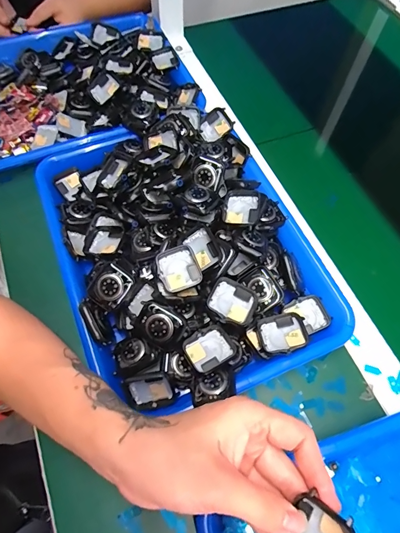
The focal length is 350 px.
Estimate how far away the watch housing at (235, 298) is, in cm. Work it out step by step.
Endpoints: (209, 294), (253, 316)
Real span ≈ 4.5 cm
Apparent span = √((253 - 209)² + (316 - 294)²) = 49 px
Depth = focal length · real span / apparent span = 350 · 4.5 / 49 = 32.1 cm
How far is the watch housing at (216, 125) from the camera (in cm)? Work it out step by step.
Endpoints: (200, 135), (228, 117)
Real span ≈ 4.4 cm
Apparent span = √((228 - 200)² + (135 - 117)²) = 33 px
Depth = focal length · real span / apparent span = 350 · 4.4 / 33 = 46.7 cm
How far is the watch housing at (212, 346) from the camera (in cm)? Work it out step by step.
Endpoints: (189, 361), (229, 337)
Real span ≈ 4.3 cm
Apparent span = √((229 - 189)² + (361 - 337)²) = 47 px
Depth = focal length · real span / apparent span = 350 · 4.3 / 47 = 32.0 cm
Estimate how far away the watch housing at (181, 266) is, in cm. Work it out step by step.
Endpoints: (168, 249), (187, 289)
Real span ≈ 4.2 cm
Apparent span = √((187 - 168)² + (289 - 249)²) = 44 px
Depth = focal length · real span / apparent span = 350 · 4.2 / 44 = 33.4 cm
